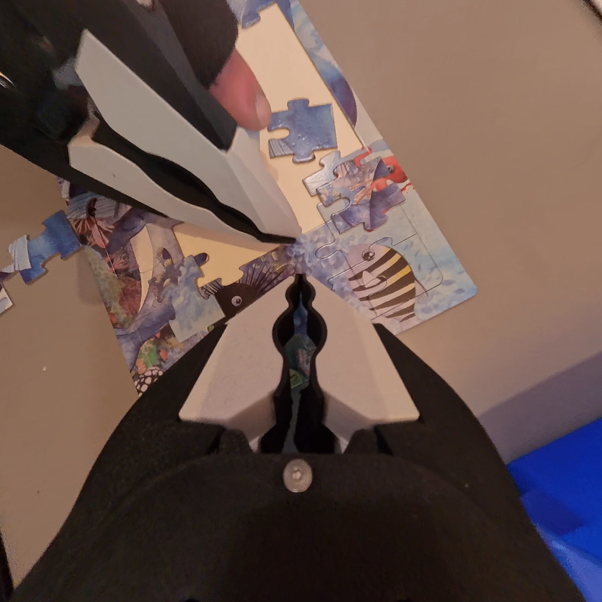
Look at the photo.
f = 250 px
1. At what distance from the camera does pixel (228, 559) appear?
0.040 m, roughly.
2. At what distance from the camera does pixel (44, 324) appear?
0.172 m, roughly.
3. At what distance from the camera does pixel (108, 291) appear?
0.172 m, roughly.
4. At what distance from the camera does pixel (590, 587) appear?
0.086 m, roughly.
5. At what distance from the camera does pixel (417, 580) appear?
0.038 m, roughly.
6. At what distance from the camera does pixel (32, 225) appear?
0.183 m, roughly.
